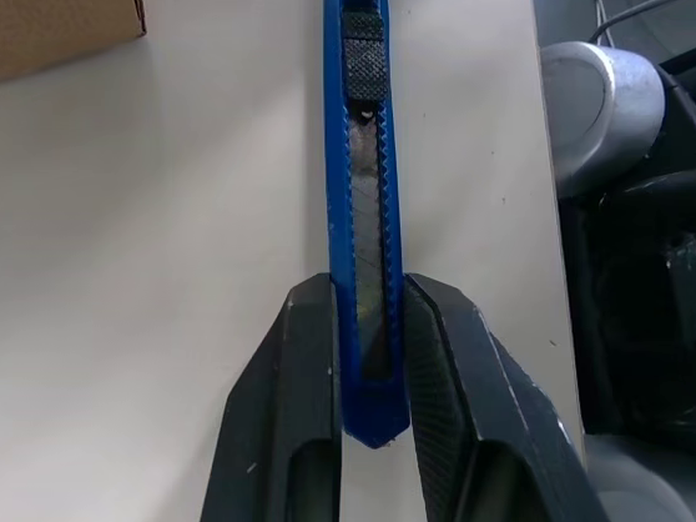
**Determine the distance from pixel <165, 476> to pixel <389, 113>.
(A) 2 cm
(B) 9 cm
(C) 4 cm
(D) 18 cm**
(B)

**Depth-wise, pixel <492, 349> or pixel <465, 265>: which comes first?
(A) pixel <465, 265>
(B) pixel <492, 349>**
(B)

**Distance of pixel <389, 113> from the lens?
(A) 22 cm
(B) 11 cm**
(B)

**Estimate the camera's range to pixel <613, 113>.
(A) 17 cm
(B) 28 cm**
(B)

